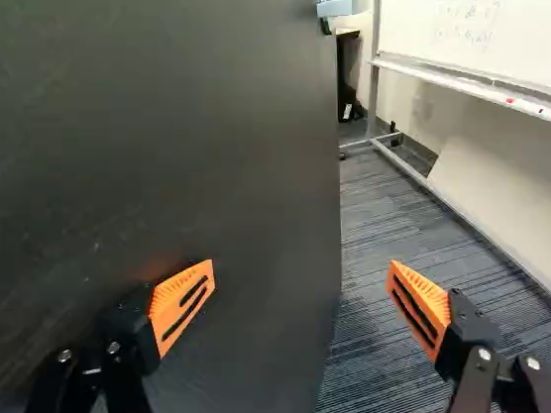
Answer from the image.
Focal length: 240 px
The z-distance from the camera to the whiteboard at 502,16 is 0.71 metres.
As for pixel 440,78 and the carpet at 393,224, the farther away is the carpet at 393,224.
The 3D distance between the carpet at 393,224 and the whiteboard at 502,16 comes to 0.93 metres.
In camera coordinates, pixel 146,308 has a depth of 0.13 metres.
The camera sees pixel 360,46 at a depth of 2.27 metres.
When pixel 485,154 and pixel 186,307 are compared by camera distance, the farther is pixel 485,154.
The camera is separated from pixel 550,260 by 0.80 metres.
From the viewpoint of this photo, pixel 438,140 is 1.50 metres away.
